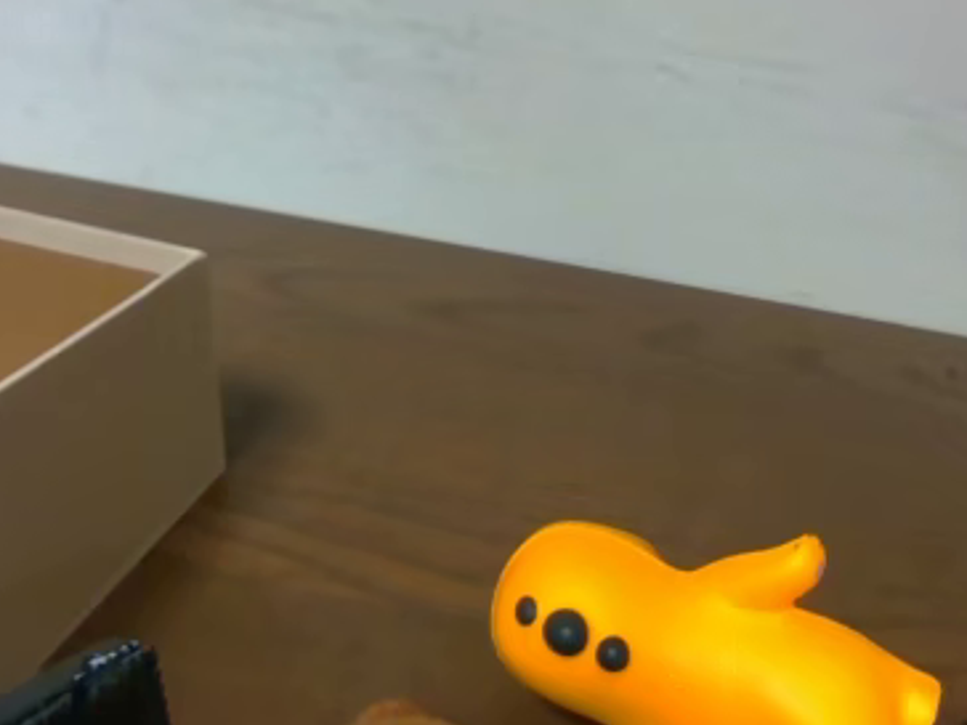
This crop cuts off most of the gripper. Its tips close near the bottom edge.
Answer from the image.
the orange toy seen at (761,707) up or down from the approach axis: Down.
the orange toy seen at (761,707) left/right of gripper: Right.
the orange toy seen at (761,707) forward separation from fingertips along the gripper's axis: 0.108 m.
